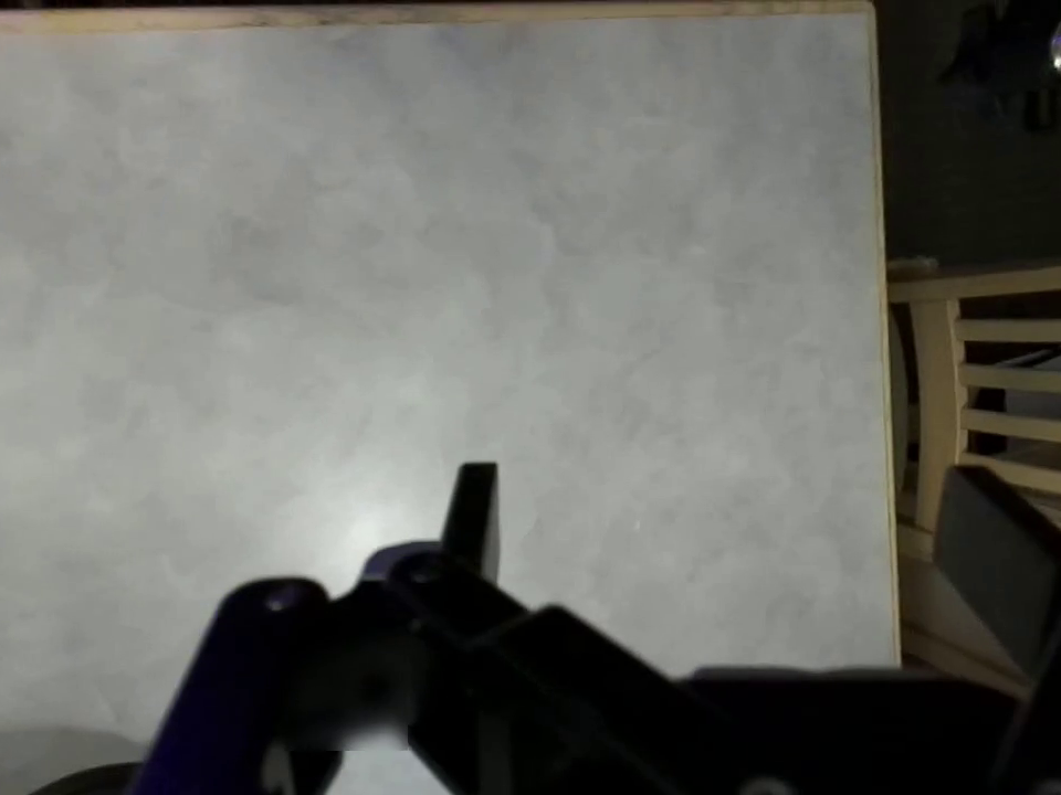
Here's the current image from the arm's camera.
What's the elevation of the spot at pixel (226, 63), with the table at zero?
It's 0 millimetres up.
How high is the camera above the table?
The camera is at 484 millimetres.
